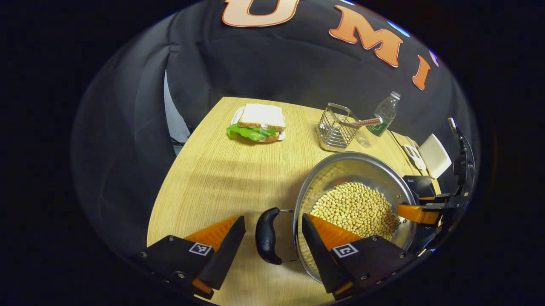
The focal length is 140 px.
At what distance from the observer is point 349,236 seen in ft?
0.263

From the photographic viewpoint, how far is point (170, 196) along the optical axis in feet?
0.686

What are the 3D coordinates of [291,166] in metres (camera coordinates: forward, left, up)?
(0.306, -0.043, -0.029)

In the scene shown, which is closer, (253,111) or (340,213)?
(340,213)

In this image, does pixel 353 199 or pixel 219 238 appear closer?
pixel 219 238

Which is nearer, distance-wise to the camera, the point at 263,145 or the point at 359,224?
the point at 359,224

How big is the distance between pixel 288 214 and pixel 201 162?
227 millimetres

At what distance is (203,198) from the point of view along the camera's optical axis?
0.223 meters

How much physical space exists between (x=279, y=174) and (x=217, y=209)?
0.494 ft

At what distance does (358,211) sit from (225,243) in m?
0.254

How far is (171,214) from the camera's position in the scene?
0.183 metres

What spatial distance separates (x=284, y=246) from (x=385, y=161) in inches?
17.53

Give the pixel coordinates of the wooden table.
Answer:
(213, 170)

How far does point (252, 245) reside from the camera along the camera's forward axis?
0.575ft

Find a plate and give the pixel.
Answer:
[235,117]

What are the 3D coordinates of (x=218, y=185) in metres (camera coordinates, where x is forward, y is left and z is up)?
(0.249, 0.107, -0.068)

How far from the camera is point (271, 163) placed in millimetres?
305

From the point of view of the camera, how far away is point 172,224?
0.170 m

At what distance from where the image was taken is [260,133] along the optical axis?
1.060ft

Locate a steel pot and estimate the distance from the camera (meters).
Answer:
(340,170), 0.236 meters
